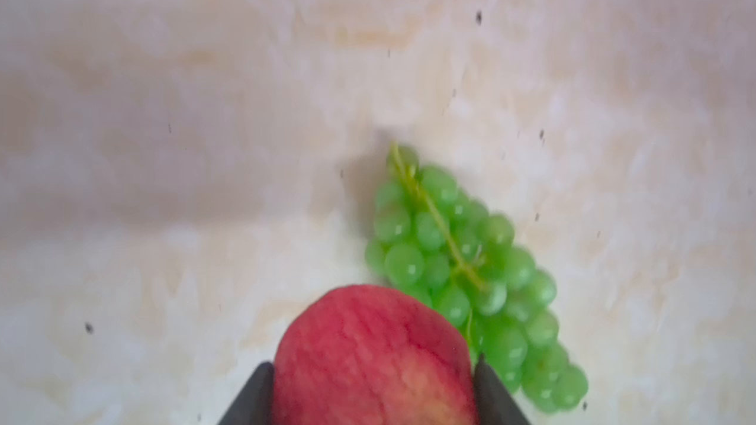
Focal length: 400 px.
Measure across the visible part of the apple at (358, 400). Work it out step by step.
Physical size ≈ 4.1 cm
Opposite edges: (273, 400), (473, 400)
Apparent size = 473 - 273 = 200 px
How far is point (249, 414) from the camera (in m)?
0.076
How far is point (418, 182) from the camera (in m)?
0.196
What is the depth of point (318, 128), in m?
0.222
